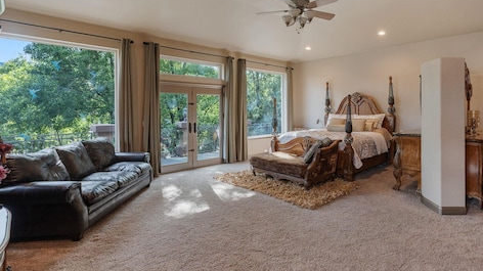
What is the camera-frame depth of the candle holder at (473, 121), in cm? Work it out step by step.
Opposite edges: (474, 110), (472, 136)
Actual span across the view ≈ 41.2 cm
Apparent span = √((474 − 472)² + (136 − 110)²) = 26 px
Focal length ≈ 270 px
Depth = focal length × actual span / apparent span = 270 × 41.2 / 26 = 427.8 cm
